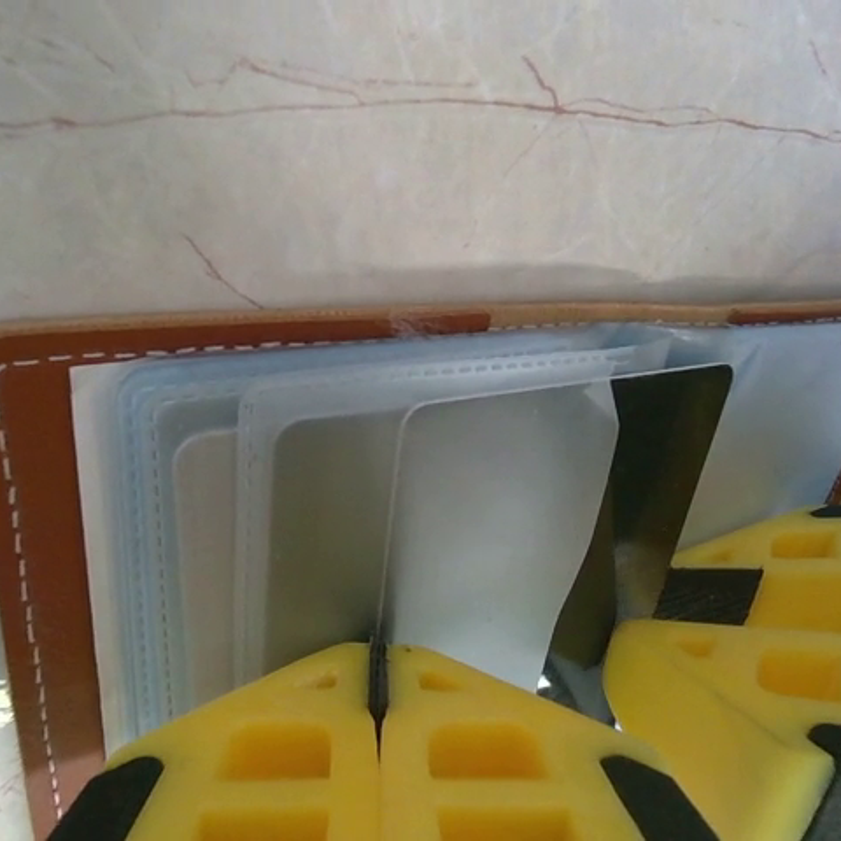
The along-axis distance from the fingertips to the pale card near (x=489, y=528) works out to 0.4 in.
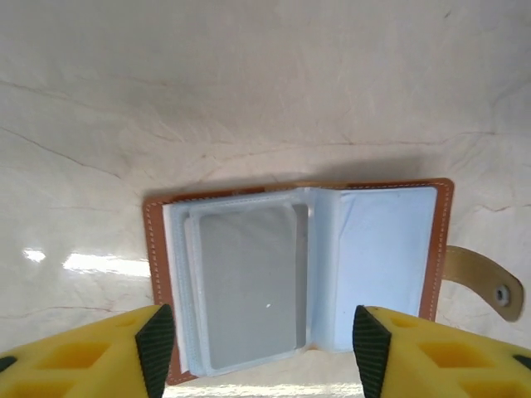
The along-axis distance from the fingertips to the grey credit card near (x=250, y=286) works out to 2.3 in.
